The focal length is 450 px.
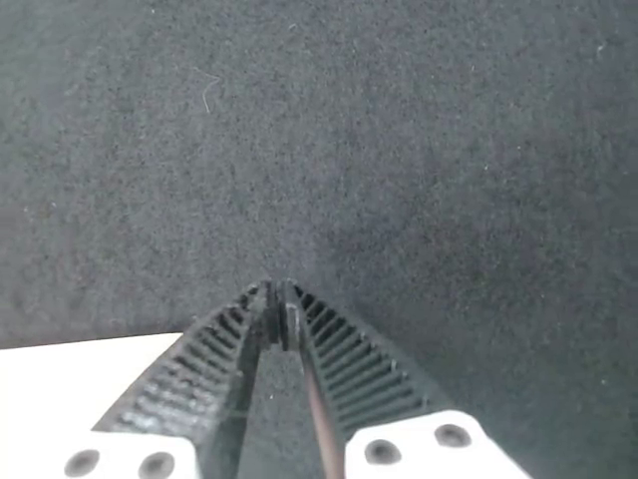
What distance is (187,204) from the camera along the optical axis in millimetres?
157

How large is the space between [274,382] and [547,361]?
0.283ft

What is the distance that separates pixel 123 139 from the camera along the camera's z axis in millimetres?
161

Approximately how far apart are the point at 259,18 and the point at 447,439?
13.9 cm

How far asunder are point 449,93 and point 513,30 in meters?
0.03

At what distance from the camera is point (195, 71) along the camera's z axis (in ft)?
0.52

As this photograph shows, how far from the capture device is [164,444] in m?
0.07

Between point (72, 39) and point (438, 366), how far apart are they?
0.17 metres

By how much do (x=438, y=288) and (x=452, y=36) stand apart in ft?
0.27

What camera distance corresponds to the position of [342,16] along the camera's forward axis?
0.499 ft

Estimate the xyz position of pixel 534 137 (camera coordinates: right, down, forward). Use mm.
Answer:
(70, -29, 143)

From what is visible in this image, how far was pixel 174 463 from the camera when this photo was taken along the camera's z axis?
7.1cm

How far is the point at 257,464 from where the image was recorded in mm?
151

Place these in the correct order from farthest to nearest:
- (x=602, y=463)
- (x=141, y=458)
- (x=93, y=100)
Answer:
1. (x=93, y=100)
2. (x=602, y=463)
3. (x=141, y=458)

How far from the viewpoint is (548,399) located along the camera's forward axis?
14.0cm

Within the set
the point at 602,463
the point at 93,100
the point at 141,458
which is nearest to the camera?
the point at 141,458

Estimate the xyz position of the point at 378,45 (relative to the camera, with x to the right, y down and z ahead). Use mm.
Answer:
(22, -61, 150)

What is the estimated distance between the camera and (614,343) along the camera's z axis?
0.452 feet

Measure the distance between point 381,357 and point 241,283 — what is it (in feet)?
0.23

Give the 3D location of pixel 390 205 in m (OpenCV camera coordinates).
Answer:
(0.025, -0.008, 0.148)

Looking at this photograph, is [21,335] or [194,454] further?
[21,335]

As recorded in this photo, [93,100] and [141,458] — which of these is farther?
[93,100]

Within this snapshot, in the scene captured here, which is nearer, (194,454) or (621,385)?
(194,454)
